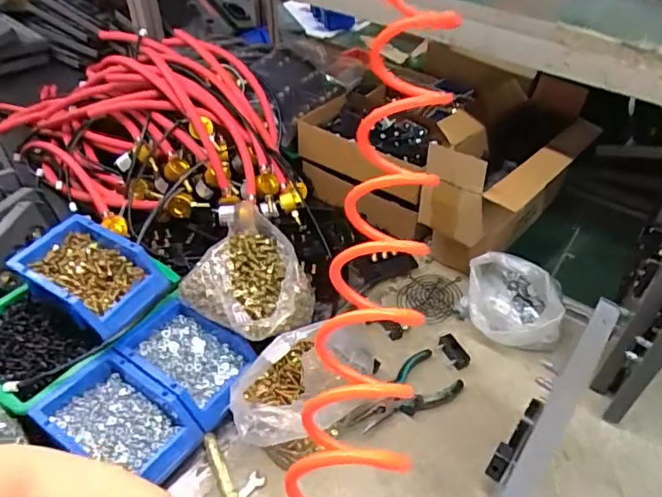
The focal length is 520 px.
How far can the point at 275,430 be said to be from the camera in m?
0.59

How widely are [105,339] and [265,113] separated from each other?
0.46 m

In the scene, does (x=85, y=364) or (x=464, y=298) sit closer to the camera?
(x=85, y=364)

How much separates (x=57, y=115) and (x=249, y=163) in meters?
0.38

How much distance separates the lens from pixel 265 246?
2.407 ft

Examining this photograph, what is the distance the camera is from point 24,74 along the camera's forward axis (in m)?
1.26

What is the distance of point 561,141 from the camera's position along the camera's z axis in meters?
0.81

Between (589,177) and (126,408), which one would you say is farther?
(589,177)

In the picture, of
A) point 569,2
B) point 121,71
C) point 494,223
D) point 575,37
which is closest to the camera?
point 575,37

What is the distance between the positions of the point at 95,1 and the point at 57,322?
3.103 feet

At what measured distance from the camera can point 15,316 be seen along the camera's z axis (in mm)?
692

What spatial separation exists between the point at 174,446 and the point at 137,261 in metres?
0.23

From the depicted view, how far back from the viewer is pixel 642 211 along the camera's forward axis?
0.93 metres

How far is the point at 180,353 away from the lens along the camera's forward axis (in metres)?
0.68

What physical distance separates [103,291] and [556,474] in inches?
23.69

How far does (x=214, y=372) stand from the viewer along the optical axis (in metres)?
0.67

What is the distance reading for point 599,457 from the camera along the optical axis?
2.060ft

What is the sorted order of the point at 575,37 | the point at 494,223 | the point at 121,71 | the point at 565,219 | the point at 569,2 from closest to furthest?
the point at 575,37 → the point at 569,2 → the point at 494,223 → the point at 121,71 → the point at 565,219

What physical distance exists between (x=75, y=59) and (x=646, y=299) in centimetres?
138.6

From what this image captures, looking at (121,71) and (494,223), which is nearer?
(494,223)

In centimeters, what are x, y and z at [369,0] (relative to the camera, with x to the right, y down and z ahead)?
(5.6, -35.7, 73.3)

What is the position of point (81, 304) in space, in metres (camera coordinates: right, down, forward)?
(-0.292, 0.066, 0.626)

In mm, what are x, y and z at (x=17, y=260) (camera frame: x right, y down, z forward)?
(-375, 13, 645)
